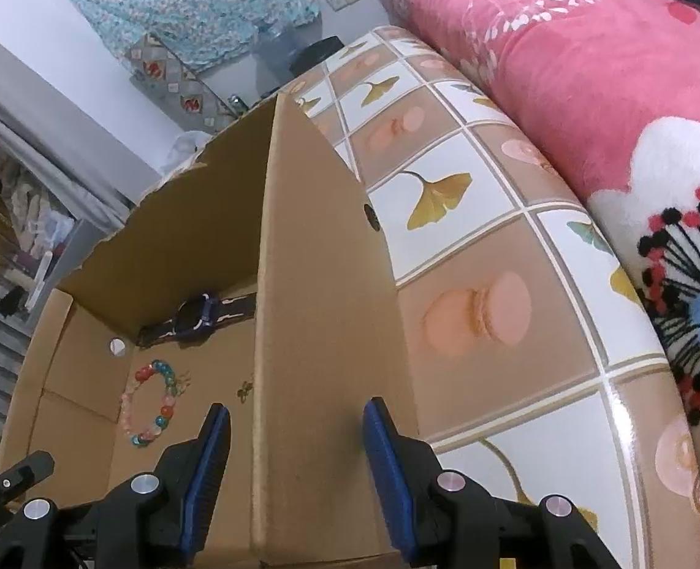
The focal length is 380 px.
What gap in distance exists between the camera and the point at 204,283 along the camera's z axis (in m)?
0.30

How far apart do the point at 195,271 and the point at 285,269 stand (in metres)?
0.20

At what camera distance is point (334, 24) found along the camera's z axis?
168.1 centimetres

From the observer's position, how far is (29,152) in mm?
1266

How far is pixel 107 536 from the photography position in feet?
0.16

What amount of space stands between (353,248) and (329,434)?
0.334 feet

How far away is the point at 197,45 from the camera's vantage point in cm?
166.4

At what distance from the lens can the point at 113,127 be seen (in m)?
1.49

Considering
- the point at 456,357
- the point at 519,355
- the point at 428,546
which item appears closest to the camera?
the point at 428,546

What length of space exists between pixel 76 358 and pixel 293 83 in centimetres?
52.0

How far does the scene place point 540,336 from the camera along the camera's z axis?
153mm

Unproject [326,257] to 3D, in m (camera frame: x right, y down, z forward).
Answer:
(-0.009, -0.011, 0.152)

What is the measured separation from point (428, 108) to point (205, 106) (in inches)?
75.74

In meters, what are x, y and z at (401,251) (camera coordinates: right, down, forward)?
(0.033, -0.021, 0.238)

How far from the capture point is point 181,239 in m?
0.27

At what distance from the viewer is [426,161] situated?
26.3 centimetres

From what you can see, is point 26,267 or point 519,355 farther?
point 26,267

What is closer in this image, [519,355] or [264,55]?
[519,355]

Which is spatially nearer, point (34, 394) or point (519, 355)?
point (519, 355)

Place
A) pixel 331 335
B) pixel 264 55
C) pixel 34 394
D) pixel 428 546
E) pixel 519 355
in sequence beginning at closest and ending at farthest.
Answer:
pixel 428 546
pixel 331 335
pixel 519 355
pixel 34 394
pixel 264 55

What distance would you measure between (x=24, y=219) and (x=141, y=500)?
89.60 inches

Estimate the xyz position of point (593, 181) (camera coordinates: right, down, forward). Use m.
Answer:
(0.147, -0.064, 0.185)

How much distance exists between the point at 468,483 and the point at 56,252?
1.80 metres
